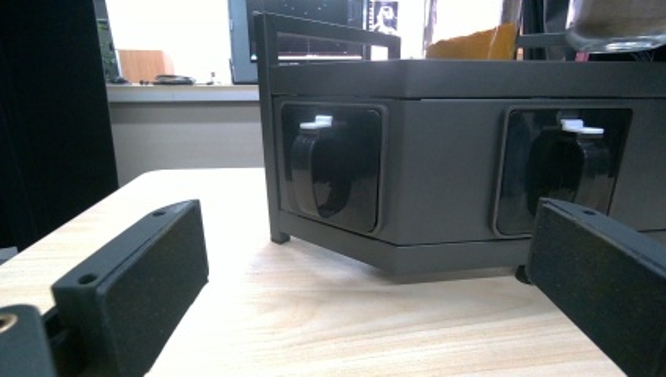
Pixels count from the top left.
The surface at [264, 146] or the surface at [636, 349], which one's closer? surface at [636, 349]
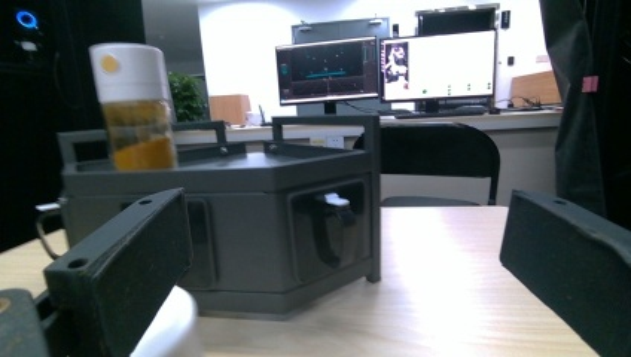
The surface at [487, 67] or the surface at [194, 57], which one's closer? surface at [487, 67]
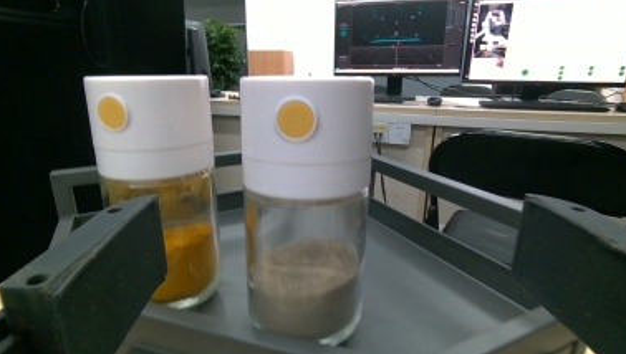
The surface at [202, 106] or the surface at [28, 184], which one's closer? surface at [202, 106]
